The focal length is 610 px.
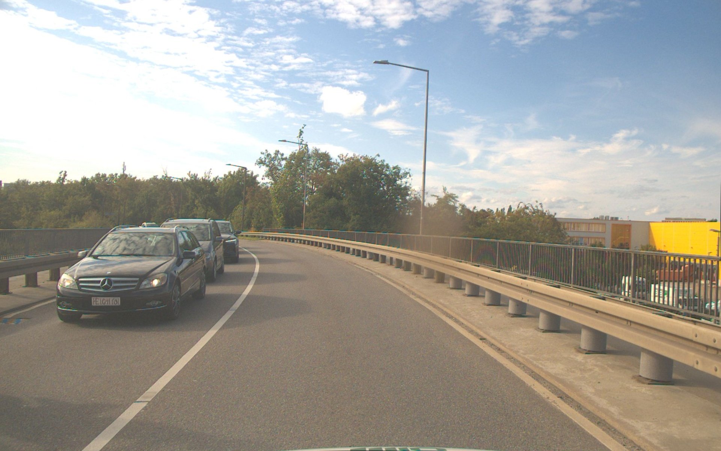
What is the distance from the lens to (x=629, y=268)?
11.4 m

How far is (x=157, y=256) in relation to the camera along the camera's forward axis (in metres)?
10.4

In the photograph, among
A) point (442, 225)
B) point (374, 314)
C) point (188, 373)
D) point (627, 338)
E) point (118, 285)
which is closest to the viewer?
point (627, 338)

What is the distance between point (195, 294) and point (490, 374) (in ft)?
24.2

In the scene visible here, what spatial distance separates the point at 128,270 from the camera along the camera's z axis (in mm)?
9115

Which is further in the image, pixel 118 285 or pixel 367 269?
pixel 367 269

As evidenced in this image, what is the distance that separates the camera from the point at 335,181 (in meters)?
57.0

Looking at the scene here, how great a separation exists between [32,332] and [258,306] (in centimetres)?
382

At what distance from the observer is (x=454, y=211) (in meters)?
65.2

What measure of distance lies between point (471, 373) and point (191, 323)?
16.3 feet

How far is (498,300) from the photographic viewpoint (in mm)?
10831

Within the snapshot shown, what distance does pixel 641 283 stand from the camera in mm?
11084

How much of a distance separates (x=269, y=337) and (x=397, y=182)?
168 ft

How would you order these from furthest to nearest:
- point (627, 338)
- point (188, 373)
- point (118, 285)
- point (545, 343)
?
point (118, 285) → point (545, 343) → point (188, 373) → point (627, 338)

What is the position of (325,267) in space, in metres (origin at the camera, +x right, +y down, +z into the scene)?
(-1.47, 1.54, 21.77)

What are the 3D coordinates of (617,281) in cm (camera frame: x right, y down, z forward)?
(498, 113, 1202)

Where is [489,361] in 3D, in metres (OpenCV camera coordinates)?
(1.38, 1.49, 6.83)

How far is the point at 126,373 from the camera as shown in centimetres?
617

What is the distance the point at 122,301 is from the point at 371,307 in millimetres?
4404

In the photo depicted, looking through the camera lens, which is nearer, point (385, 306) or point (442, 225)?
point (385, 306)

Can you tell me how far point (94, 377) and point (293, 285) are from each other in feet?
29.7

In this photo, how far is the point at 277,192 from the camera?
63076mm

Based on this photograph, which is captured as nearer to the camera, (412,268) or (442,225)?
(412,268)
